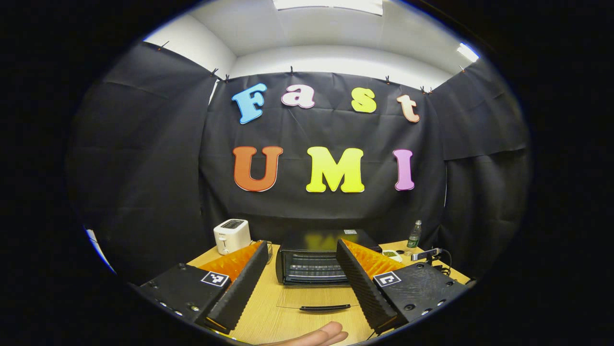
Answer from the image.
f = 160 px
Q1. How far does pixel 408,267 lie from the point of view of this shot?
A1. 6.3 cm from the camera.

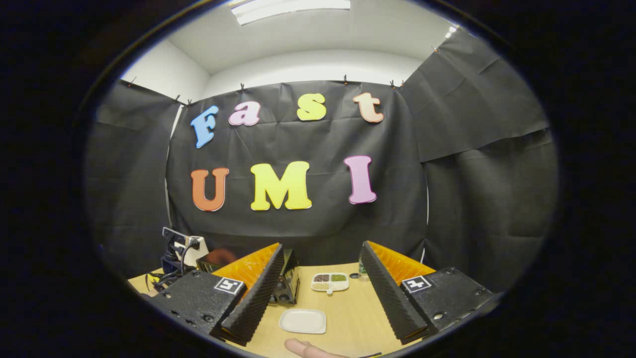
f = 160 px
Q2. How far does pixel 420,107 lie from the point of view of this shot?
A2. 82.1 cm from the camera.

